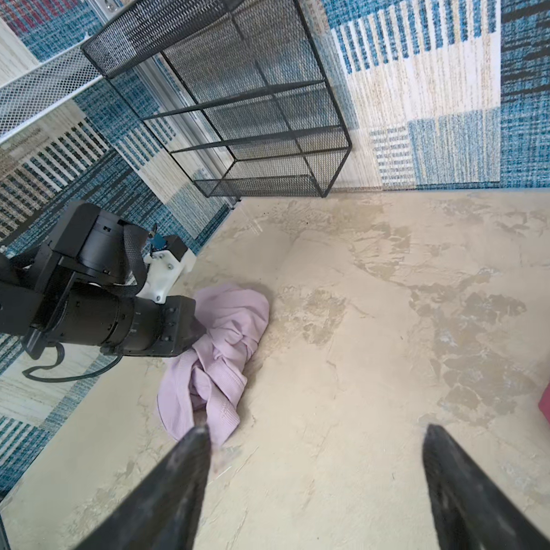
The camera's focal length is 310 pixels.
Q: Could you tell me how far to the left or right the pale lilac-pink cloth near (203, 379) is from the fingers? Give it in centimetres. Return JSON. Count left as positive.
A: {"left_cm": 14.7}
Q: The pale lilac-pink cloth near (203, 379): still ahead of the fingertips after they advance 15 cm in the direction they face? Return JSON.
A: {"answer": true}
